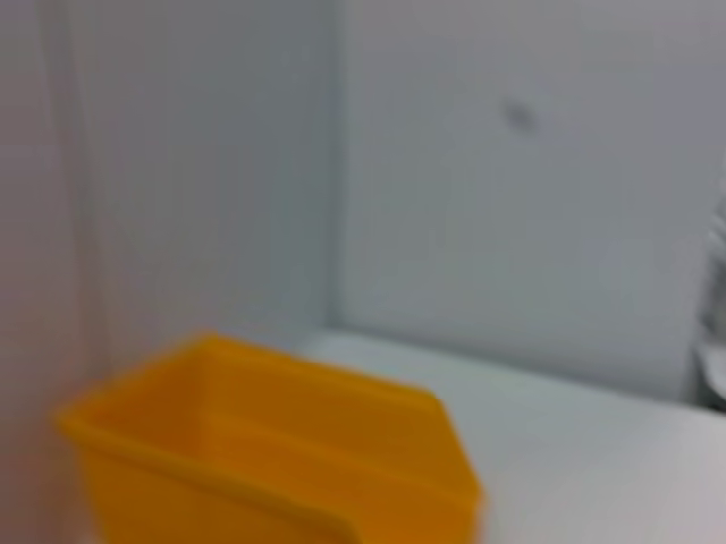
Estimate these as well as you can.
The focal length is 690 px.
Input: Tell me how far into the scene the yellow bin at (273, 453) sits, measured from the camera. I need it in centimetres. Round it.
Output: around 50 centimeters
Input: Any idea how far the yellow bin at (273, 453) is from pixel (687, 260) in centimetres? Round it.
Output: around 48 centimeters
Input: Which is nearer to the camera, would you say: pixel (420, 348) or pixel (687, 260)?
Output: pixel (687, 260)
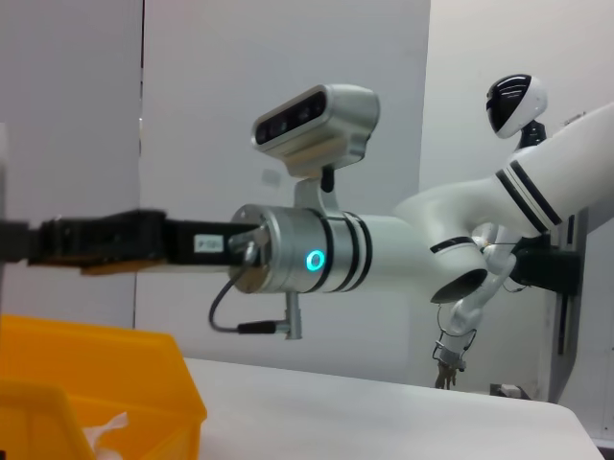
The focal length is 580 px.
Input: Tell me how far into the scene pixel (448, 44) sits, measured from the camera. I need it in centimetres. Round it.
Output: around 244 centimeters
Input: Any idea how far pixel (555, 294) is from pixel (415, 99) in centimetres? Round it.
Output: around 139 centimeters
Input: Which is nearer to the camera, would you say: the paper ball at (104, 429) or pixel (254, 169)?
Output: the paper ball at (104, 429)
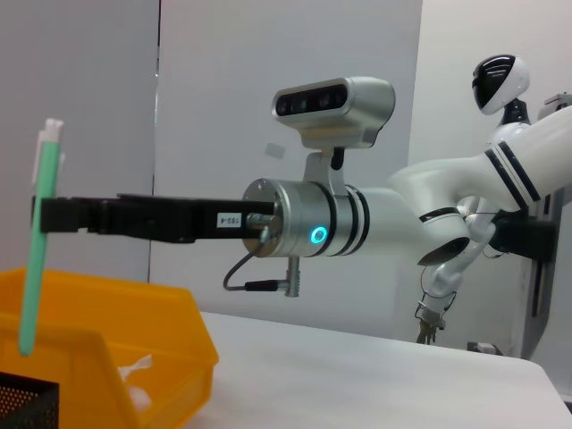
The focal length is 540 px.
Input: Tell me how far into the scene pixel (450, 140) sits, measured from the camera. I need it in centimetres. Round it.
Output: around 248 centimeters
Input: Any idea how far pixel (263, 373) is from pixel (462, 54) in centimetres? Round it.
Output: around 216 centimeters
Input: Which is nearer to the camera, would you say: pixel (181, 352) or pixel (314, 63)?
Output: pixel (181, 352)
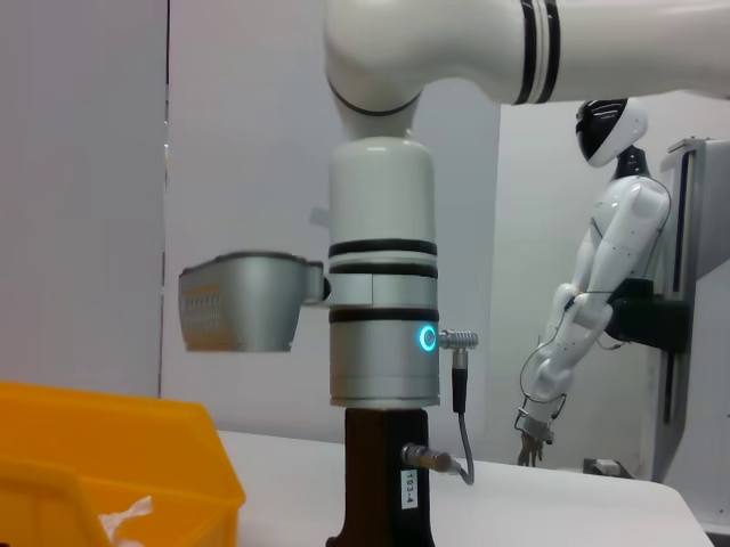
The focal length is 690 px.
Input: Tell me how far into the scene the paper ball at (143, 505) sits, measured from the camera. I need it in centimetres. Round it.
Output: around 43 centimeters
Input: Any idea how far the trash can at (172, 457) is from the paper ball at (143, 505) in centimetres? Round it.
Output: around 6 centimeters
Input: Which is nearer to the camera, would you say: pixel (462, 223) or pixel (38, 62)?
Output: pixel (38, 62)
